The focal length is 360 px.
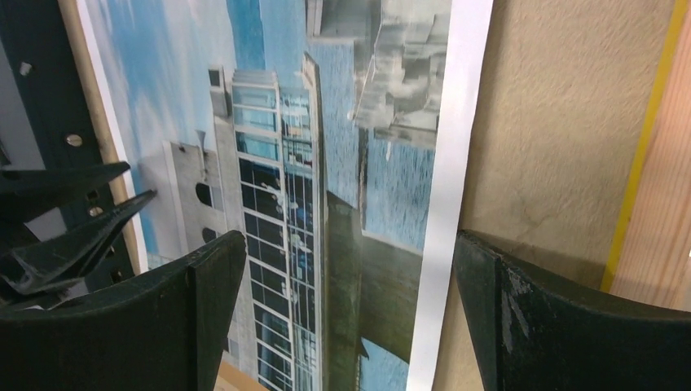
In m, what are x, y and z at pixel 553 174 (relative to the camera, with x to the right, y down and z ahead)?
(0.070, -0.009, 0.122)

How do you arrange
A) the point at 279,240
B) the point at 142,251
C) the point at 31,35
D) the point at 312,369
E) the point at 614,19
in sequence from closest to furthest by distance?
the point at 614,19 → the point at 279,240 → the point at 312,369 → the point at 31,35 → the point at 142,251

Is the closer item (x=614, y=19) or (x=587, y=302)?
(x=587, y=302)

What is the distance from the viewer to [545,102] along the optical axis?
11.7 cm

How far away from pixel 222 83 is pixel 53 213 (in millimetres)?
232

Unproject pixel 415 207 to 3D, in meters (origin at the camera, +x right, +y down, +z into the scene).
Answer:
(0.028, 0.002, 0.154)

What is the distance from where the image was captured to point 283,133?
0.183 m

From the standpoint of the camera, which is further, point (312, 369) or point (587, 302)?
point (312, 369)

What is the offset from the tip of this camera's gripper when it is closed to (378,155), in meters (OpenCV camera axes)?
(0.013, -0.036, 0.006)

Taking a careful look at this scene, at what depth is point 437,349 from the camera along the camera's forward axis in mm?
171

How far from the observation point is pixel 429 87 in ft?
0.444

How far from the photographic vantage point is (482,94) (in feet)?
0.416

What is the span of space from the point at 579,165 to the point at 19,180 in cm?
30.4

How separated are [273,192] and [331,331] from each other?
8.9 cm

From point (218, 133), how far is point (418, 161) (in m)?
0.129

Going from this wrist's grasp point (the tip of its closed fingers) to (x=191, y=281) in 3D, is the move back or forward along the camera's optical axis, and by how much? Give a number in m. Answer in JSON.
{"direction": "back", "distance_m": 0.050}

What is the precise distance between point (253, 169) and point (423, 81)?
11.3 centimetres

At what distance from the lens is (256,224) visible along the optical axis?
8.65 inches

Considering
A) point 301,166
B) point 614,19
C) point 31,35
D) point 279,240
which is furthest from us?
point 31,35

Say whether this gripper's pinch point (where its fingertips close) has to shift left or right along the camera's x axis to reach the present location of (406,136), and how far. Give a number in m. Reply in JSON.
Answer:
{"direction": "right", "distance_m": 0.024}

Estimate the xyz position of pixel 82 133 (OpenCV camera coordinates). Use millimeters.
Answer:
(-242, -62, 315)

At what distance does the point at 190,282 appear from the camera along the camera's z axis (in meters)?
0.099

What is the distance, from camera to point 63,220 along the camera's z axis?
0.315m

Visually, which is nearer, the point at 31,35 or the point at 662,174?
the point at 662,174

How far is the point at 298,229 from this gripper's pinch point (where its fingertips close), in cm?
5.6

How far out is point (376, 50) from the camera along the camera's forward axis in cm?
14.1

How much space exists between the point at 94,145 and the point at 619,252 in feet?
1.291
